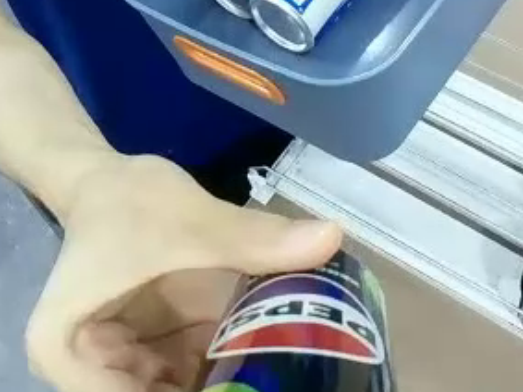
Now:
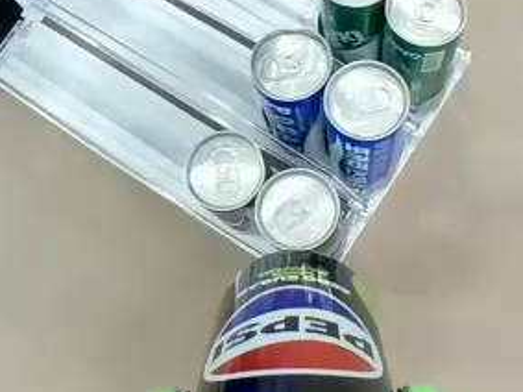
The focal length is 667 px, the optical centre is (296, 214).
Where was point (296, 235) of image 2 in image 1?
out of view
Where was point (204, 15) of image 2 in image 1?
[475, 142]
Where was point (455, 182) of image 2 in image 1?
out of view
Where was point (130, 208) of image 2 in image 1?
[422, 315]
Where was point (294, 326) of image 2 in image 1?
moved
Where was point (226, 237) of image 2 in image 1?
[516, 340]
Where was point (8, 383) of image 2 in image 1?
out of view
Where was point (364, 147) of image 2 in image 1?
out of view
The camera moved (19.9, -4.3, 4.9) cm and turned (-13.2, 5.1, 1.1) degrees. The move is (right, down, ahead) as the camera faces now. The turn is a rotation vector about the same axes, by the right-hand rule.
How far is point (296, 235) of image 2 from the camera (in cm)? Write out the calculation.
Same point in image 1: out of view, so can't triangulate
Estimated depth ≈ 40.2 cm
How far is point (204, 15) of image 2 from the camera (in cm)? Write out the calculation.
Same point in image 1: (475, 142)
Lens distortion: too large to triangulate
Estimated depth ≈ 56.7 cm
